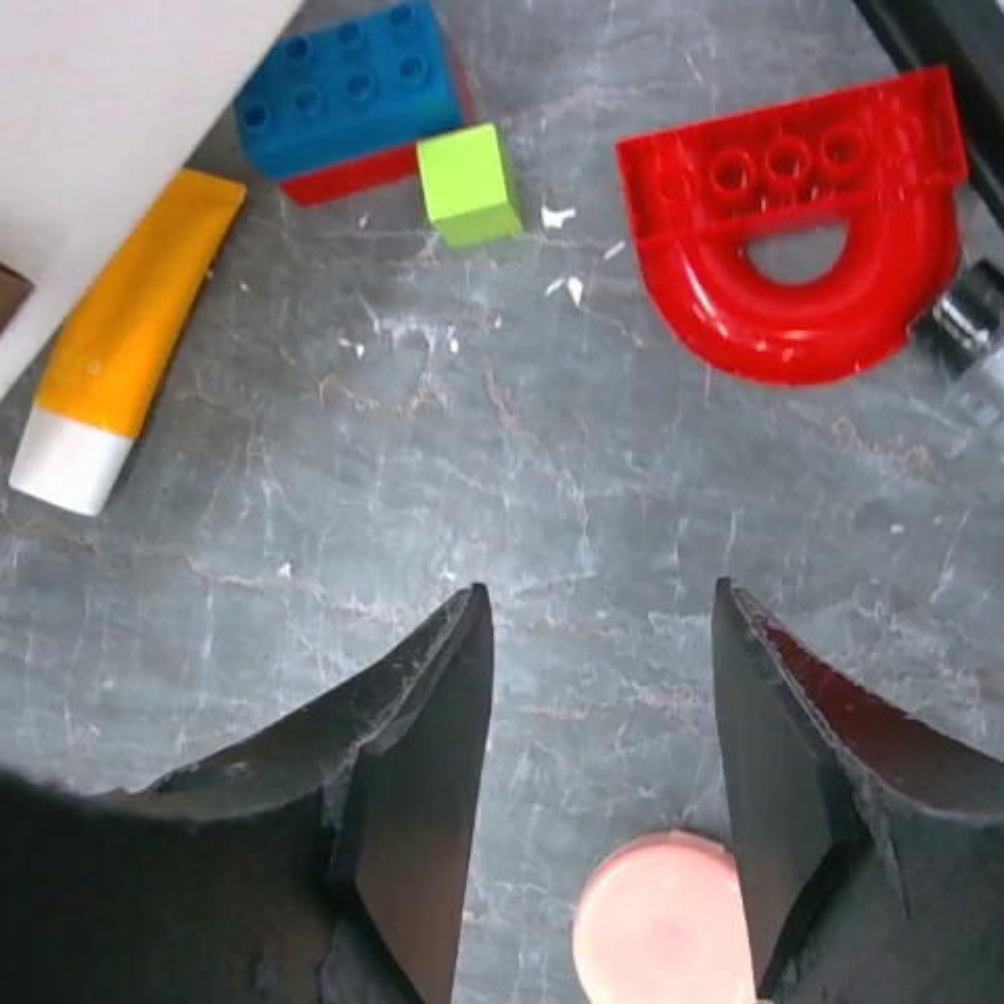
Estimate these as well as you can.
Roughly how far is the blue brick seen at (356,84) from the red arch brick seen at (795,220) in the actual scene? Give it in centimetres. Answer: 13.2 centimeters
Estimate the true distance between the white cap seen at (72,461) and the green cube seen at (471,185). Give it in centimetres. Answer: 15.1 centimeters
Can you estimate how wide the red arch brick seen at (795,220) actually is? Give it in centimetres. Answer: 9.2 centimeters
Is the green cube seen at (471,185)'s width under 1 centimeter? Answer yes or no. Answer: no
